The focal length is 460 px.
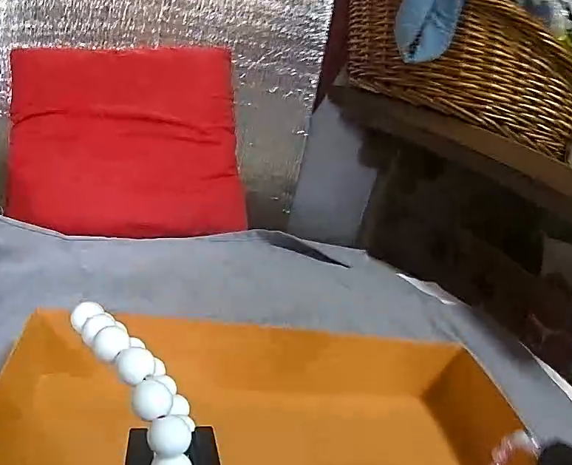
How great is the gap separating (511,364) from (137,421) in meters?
0.462

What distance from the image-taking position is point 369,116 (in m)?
0.930

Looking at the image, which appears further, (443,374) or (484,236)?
(484,236)

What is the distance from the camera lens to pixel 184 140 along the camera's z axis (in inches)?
29.73

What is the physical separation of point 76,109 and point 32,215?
0.213 m

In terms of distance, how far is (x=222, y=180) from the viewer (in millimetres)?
771

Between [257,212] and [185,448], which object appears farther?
[257,212]

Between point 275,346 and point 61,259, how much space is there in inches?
11.49

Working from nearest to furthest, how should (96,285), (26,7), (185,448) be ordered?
(185,448)
(96,285)
(26,7)

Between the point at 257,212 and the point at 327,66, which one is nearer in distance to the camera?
the point at 327,66

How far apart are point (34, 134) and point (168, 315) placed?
1.479 feet

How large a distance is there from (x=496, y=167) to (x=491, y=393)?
16.14 inches

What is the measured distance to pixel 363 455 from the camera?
12.20 inches

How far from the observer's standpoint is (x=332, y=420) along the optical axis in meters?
0.338

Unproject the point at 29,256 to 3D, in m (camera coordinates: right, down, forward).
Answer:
(-0.286, 0.019, 0.454)

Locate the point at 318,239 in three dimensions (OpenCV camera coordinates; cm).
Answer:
(8.5, 1.6, 117.2)

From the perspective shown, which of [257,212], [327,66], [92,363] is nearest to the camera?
[92,363]

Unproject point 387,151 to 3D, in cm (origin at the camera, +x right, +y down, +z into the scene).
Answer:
(25.8, -20.4, 110.6)

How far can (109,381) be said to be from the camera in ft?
1.010

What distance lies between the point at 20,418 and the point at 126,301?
7.93 inches

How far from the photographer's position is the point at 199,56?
828mm

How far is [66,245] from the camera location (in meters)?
0.523

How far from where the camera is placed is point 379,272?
0.677m
